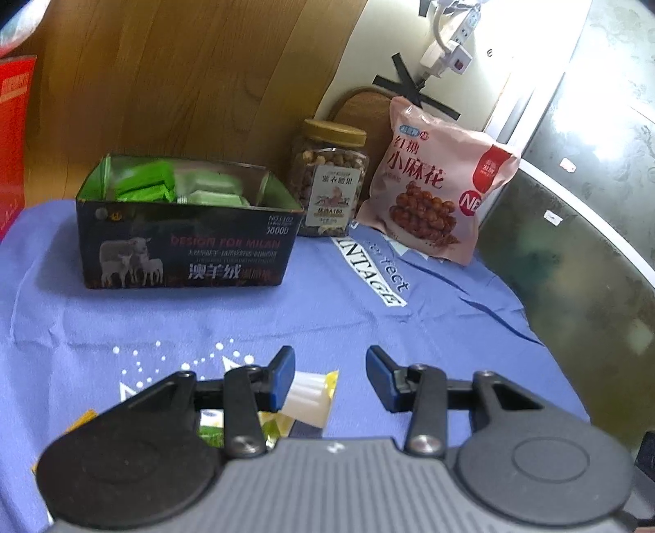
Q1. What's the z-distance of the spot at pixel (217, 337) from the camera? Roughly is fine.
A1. I'd say 23 cm.

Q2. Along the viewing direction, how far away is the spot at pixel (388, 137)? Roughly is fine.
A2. Somewhere near 47 cm.

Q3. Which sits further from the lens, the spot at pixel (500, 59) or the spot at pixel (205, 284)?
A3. Probably the spot at pixel (500, 59).

